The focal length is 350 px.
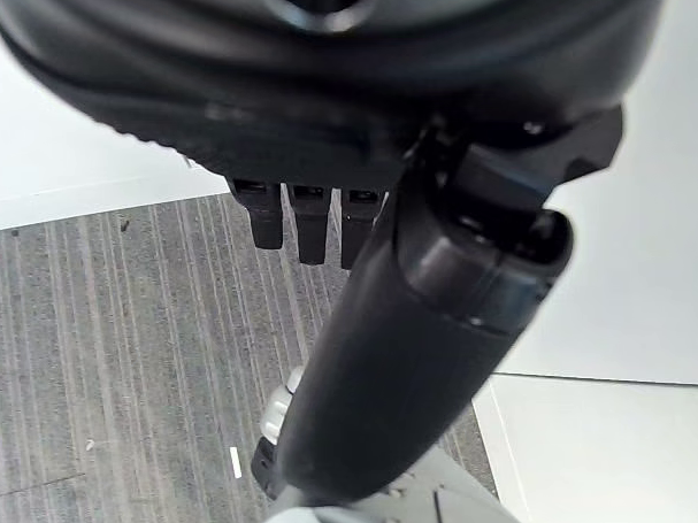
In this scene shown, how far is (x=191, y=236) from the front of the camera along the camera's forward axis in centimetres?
63.4

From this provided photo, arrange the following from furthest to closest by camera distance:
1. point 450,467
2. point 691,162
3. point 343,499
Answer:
point 691,162 > point 450,467 > point 343,499

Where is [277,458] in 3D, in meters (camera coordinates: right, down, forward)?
(-0.018, 0.050, 0.089)

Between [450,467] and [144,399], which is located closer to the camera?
[450,467]

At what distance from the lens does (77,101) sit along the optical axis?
5.6cm

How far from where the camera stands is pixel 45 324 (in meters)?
0.583

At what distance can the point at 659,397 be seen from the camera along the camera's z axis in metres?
0.275

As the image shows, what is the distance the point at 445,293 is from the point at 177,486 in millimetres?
679

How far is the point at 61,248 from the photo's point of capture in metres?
0.609

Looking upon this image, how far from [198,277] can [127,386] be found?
0.202 metres

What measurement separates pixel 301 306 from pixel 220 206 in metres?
0.235

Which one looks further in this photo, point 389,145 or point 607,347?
point 607,347

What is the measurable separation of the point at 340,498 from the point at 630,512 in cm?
44.8

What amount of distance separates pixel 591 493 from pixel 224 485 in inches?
20.75

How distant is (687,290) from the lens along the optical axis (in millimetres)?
230

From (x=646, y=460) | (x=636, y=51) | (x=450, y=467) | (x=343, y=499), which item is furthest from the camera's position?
(x=646, y=460)

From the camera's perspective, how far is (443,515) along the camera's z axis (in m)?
0.091

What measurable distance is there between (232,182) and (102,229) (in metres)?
0.645

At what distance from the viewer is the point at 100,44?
0.047 m

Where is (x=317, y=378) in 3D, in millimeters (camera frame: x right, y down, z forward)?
(-6, 22, 66)

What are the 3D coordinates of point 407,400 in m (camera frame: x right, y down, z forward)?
(0.010, 0.024, 0.059)

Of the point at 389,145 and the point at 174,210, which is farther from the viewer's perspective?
the point at 174,210

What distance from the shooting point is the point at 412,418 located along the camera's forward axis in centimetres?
6.1
